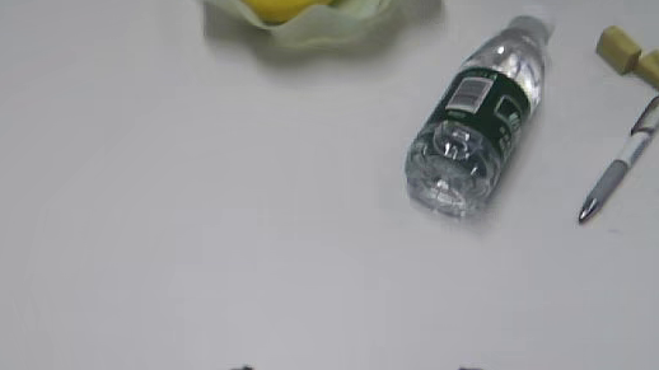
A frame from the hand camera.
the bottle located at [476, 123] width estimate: 5.7 centimetres
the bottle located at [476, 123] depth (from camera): 37.9 centimetres
